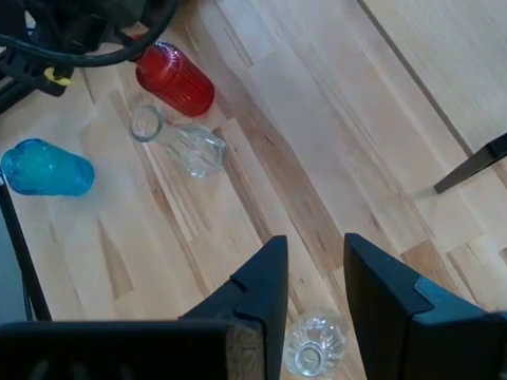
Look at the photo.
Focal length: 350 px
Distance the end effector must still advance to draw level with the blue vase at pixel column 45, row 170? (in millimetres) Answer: 300 millimetres.
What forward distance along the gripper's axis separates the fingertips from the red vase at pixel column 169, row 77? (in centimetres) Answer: 28.8 centimetres.
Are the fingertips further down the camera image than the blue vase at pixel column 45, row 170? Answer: Yes.
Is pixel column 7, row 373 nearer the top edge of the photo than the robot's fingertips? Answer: No.
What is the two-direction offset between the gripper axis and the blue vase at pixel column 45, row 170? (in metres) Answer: 0.300 metres to the left and 0.066 metres down.
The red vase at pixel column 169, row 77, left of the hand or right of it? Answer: Left.
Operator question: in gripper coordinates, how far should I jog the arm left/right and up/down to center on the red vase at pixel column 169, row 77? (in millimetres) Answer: 132 millimetres to the left and 41 millimetres up.
